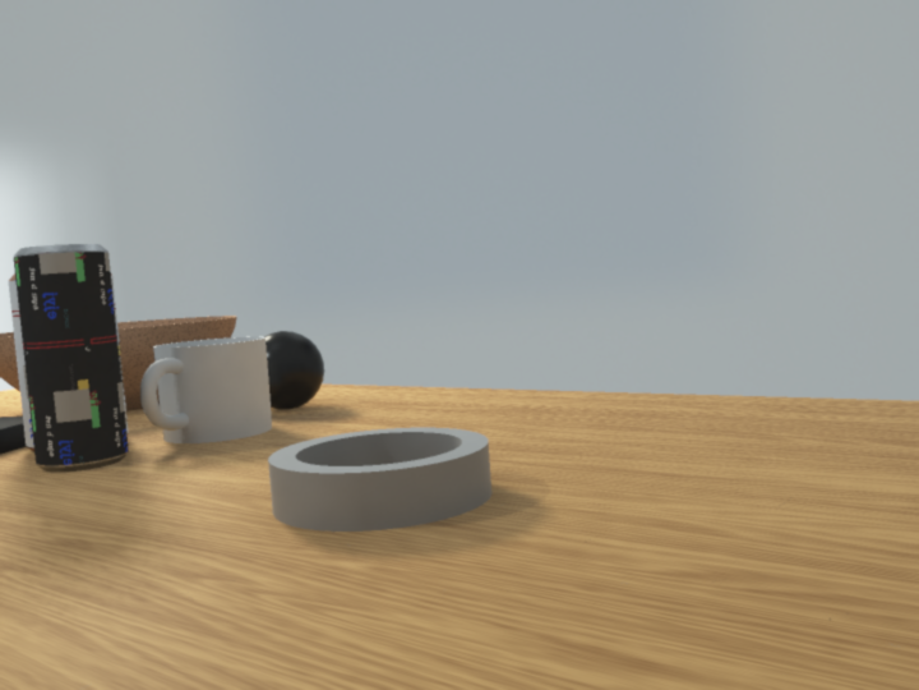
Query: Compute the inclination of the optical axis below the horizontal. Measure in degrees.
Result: 4 deg.
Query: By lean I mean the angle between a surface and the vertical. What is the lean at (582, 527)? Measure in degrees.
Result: 90 deg.
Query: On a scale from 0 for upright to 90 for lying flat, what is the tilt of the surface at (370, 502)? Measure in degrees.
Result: 0 deg.
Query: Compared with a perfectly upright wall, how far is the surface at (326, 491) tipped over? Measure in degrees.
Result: 0 deg.
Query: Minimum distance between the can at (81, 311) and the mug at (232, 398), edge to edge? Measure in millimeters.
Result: 10 mm.
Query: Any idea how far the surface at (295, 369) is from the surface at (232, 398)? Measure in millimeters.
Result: 103 mm.
